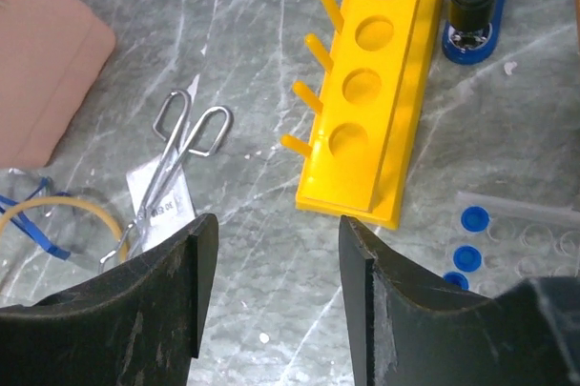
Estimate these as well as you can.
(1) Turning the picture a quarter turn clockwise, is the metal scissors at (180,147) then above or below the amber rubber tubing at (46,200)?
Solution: below
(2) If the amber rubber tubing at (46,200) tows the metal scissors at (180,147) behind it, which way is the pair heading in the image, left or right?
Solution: left
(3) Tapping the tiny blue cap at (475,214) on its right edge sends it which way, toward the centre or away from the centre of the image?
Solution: toward the centre
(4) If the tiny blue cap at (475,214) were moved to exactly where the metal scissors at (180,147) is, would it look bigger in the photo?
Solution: no
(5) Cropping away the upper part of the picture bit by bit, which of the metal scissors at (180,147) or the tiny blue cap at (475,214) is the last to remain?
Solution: the tiny blue cap
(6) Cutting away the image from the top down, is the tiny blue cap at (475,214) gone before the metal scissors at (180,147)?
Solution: no
